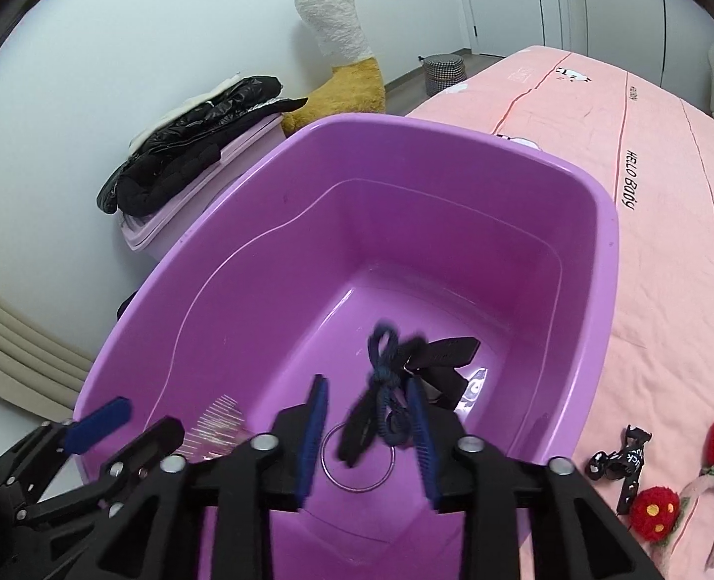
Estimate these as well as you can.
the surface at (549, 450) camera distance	0.080 m.
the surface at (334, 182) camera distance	0.280 m.
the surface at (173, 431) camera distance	0.118 m.
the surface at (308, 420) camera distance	0.091 m.
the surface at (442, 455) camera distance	0.073 m.
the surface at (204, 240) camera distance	0.204 m.
